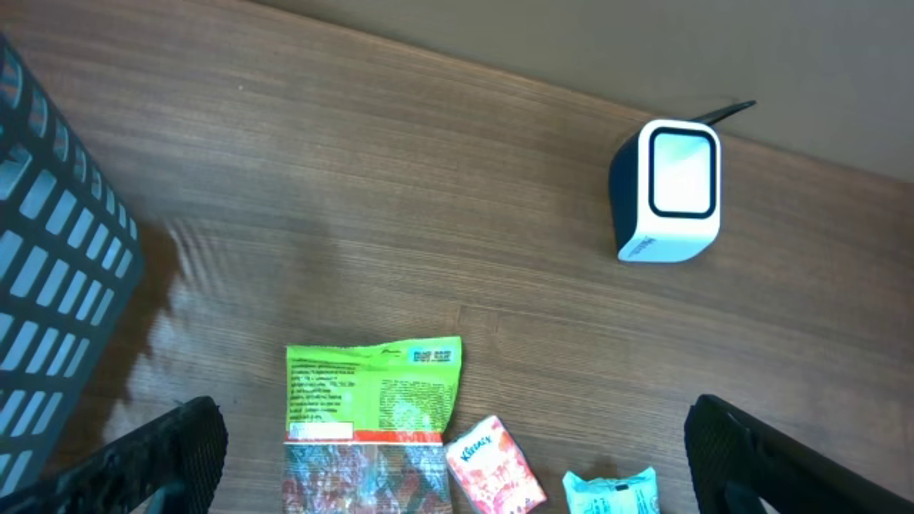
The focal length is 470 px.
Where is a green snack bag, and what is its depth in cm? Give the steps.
Position in the image: (373, 393)
Edge pixels: (286, 425), (444, 425)
Apparent size = 444 - 286 = 158 px
Physical size ≈ 12.1 cm
Depth = focal length * physical size / apparent size = 470 * 12.1 / 158 = 36.0 cm
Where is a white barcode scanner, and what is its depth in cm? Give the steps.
Position in the image: (664, 169)
Edge pixels: (613, 160), (719, 190)
Apparent size = sqrt((719 - 613)^2 + (190 - 160)^2) = 110 px
Physical size ≈ 10.3 cm
Depth = focal length * physical size / apparent size = 470 * 10.3 / 110 = 44.0 cm
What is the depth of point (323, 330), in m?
0.398
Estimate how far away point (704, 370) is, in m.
0.452
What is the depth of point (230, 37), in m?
0.480
